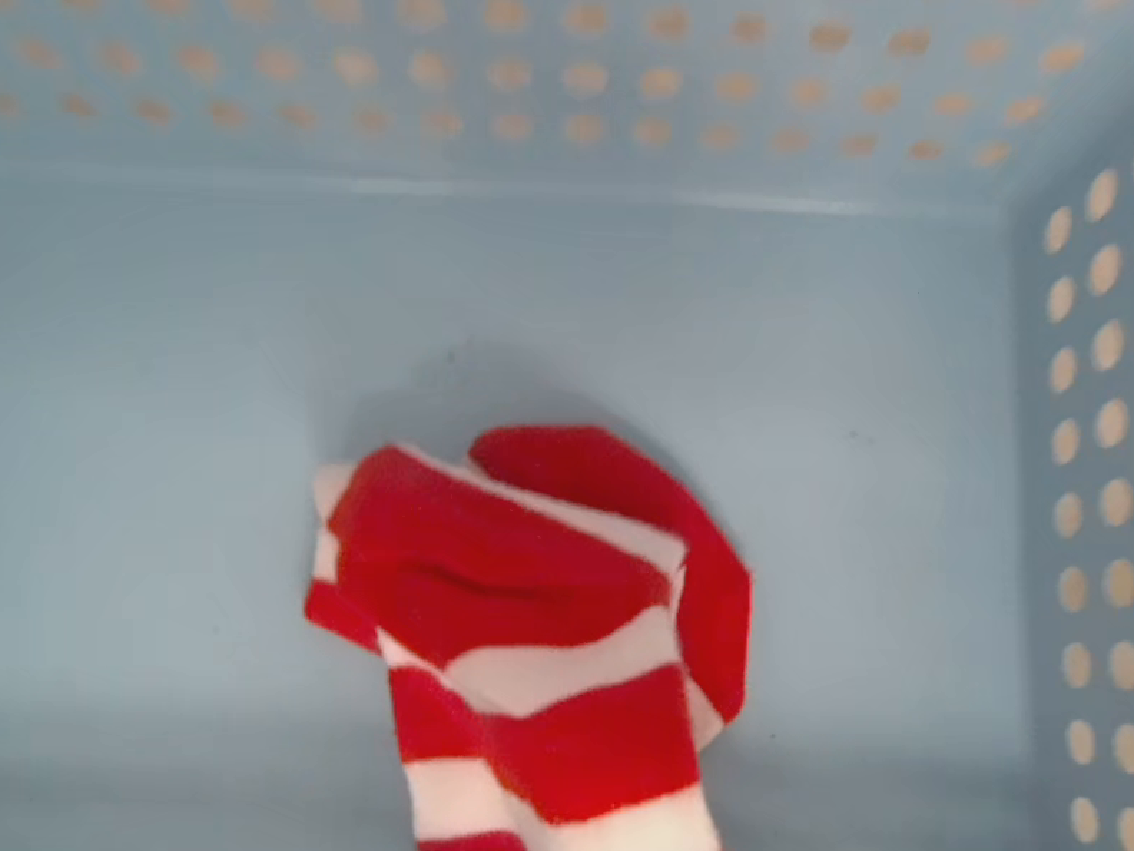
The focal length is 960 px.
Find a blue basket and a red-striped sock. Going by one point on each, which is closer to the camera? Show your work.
Blue basket: at (395, 43), depth ~ 17.9 cm
Red-striped sock: at (546, 744), depth ~ 15.5 cm
Depths: 15.5 < 17.9
Closer: red-striped sock
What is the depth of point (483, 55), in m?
0.182
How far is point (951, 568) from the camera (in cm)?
21.9
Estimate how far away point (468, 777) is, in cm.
17.1
